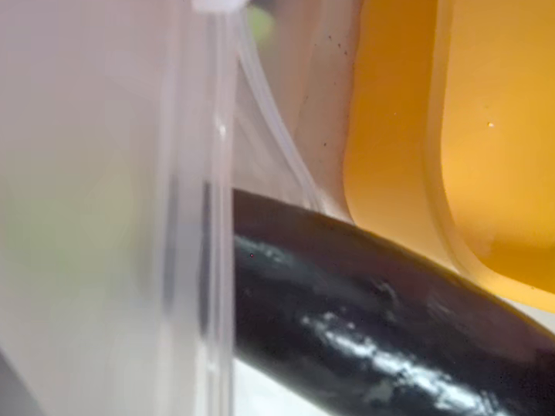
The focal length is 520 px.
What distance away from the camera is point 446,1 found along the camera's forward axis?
0.719ft

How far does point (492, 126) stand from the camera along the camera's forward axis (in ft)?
1.085

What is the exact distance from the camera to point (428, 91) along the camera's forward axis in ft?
0.706

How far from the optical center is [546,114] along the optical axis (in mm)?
363

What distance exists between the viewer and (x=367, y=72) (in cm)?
25.5

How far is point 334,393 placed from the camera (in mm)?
106

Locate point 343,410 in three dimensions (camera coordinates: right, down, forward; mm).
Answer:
(13, 40, 108)

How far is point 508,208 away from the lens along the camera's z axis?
0.335 metres

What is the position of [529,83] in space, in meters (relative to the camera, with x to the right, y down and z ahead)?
(0.160, -0.074, 0.354)

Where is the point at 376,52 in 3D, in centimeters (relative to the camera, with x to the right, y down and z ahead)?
(4.5, -6.8, 25.3)

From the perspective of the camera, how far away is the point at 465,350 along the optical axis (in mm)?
106

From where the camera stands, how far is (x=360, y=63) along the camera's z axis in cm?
26.4
